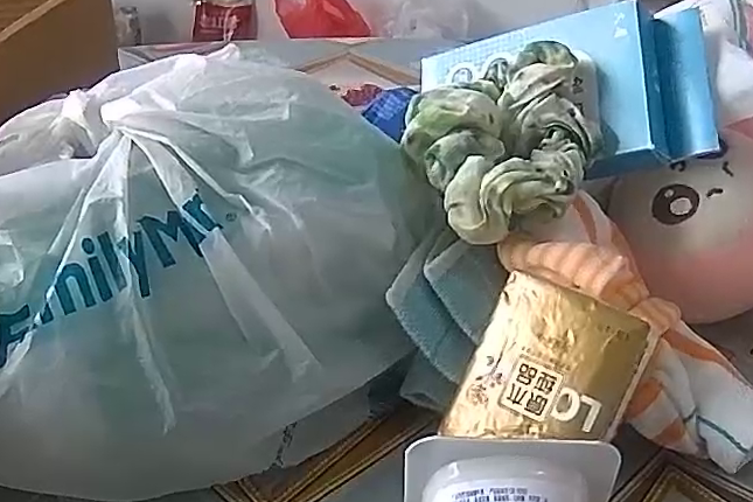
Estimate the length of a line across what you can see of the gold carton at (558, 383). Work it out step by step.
Real size ≈ 5.5 cm
Endpoints: (477, 347), (625, 414)
Apparent size = √((625 - 477)² + (414 - 347)²) = 162 px
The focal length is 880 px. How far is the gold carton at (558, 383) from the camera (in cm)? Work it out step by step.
Distance from the camera = focal length · real size / apparent size = 880 · 5.5 / 162 = 29.9 cm
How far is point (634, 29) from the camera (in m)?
0.339
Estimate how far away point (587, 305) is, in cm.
28.4
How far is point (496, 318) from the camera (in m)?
0.301
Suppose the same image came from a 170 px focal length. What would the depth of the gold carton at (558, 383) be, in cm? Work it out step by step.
Distance from the camera = focal length · real size / apparent size = 170 · 5.5 / 162 = 5.8 cm
